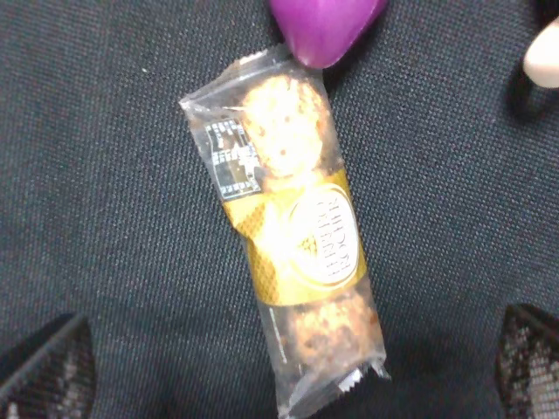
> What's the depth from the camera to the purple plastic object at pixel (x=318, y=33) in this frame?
16.7 centimeters
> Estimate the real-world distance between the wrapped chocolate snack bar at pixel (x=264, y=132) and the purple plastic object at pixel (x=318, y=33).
3.7 centimeters
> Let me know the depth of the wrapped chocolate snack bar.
18.4 centimeters
